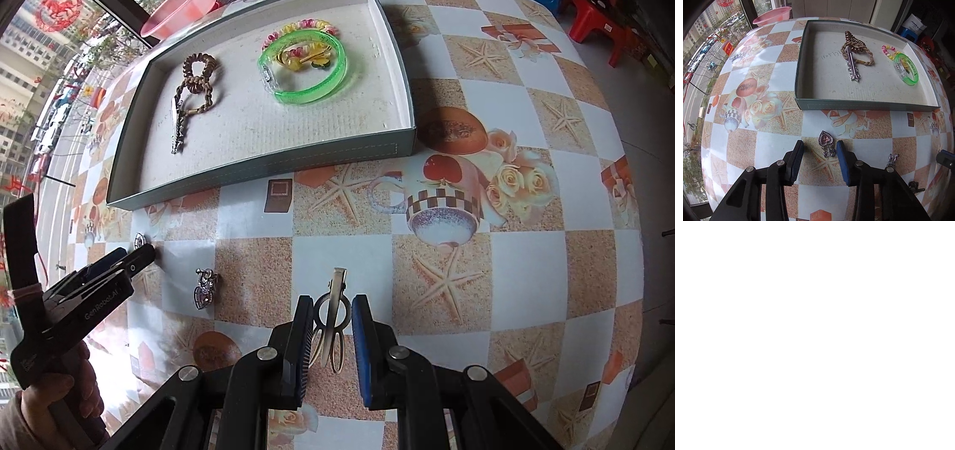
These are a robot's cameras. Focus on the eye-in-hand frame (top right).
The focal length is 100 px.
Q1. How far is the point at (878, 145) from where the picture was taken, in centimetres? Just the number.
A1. 12.7

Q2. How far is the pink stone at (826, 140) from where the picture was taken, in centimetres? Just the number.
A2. 12.8

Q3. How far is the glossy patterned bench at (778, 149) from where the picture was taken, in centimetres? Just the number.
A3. 12.5

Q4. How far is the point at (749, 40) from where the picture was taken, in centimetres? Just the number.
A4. 19.8

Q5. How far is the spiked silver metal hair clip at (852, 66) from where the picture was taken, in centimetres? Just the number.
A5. 15.0

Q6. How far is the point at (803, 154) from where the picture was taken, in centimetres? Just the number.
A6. 12.4

